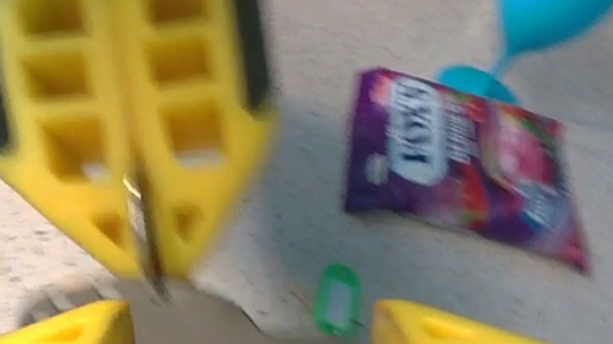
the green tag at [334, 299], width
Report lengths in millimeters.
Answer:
26 millimeters.
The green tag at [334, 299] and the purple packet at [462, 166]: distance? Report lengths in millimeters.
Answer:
129 millimeters.
